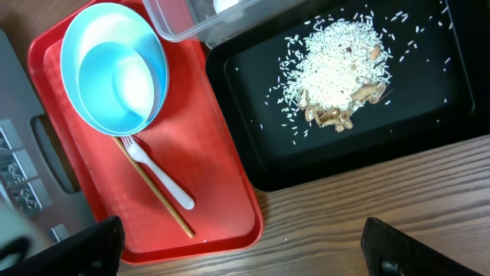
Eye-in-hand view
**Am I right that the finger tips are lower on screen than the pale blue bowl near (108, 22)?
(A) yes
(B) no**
A

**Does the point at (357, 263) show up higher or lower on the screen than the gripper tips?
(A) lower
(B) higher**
A

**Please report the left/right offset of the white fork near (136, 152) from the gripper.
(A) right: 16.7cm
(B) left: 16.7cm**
B

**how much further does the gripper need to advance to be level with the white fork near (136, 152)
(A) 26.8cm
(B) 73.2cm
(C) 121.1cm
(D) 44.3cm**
A

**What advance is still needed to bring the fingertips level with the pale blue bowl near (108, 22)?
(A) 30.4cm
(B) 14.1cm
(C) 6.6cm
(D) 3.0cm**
A

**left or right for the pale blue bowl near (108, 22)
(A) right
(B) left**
B

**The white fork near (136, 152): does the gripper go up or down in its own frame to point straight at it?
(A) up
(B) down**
B

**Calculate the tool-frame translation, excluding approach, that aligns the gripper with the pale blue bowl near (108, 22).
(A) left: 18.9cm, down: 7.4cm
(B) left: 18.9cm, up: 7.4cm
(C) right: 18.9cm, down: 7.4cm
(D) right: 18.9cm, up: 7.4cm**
B

